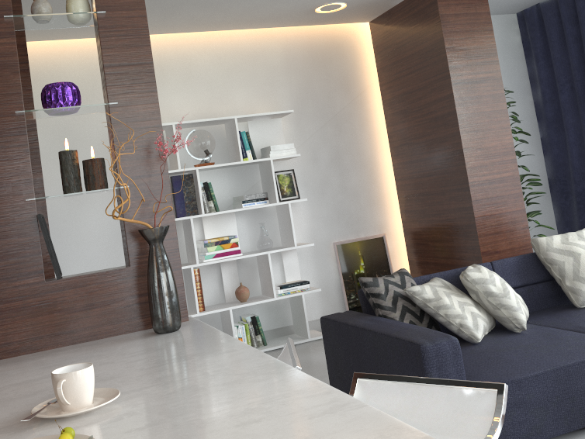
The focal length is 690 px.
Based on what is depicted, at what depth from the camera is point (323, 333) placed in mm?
3636

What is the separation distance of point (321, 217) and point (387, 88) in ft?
4.09

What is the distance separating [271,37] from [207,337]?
412 cm

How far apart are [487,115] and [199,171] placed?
2.24 metres

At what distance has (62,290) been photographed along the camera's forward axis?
2.28 meters

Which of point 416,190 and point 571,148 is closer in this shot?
point 416,190

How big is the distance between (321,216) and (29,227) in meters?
3.76

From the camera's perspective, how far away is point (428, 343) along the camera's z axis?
2.74m

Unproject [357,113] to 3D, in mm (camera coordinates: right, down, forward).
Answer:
(572, -932, 5991)

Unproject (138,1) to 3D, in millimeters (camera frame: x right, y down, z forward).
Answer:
(-554, -782, 2383)

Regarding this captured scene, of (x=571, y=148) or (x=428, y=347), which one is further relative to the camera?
(x=571, y=148)

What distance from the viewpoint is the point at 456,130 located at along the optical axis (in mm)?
5016

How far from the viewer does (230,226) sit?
5.52 m

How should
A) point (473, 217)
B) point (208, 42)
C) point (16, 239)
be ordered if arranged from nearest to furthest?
point (16, 239)
point (473, 217)
point (208, 42)

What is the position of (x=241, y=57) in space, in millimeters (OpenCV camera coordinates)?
(-425, -1357, 5620)

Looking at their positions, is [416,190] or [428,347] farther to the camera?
[416,190]

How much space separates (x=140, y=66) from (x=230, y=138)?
3073 millimetres

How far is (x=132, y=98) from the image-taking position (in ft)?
7.78

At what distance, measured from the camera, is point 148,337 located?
223 cm

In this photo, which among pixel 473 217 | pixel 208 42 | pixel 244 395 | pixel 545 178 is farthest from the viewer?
pixel 545 178

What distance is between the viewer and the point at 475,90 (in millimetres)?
5044

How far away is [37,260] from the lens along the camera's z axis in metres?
2.25

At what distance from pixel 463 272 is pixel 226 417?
2442mm
